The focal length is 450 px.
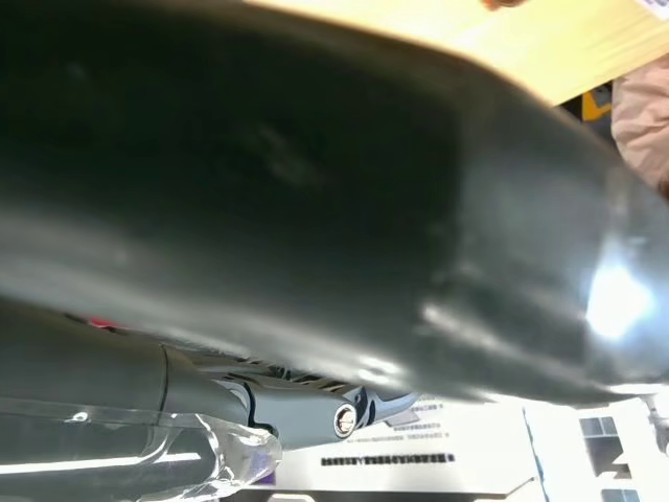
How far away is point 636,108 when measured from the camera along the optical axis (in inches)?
28.69

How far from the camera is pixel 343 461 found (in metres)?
5.594

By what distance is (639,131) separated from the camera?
0.748m

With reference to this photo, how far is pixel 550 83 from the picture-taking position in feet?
1.787

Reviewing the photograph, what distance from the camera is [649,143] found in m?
0.744

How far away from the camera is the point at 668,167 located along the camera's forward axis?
0.728 meters

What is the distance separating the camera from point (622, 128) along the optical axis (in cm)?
75.4

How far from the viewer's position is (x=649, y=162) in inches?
29.38
